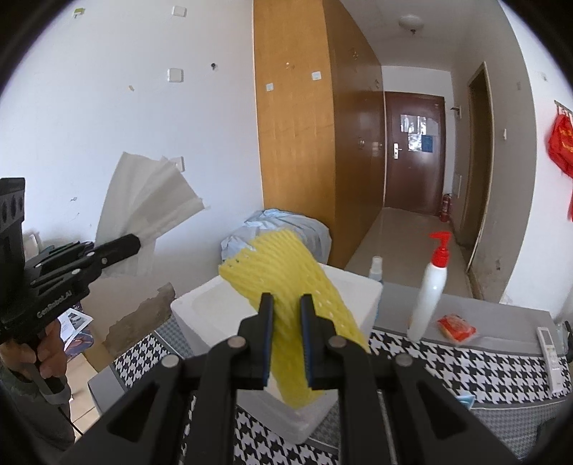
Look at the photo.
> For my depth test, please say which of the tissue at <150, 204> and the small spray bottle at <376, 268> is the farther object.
The small spray bottle is further.
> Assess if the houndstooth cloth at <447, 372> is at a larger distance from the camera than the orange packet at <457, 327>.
no
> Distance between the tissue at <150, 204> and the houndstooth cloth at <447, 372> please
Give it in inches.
That's roughly 18.1 inches.
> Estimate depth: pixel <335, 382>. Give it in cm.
Approximately 6.5 centimetres.
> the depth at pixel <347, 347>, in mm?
About 73 millimetres from the camera.
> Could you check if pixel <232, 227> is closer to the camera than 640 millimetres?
no
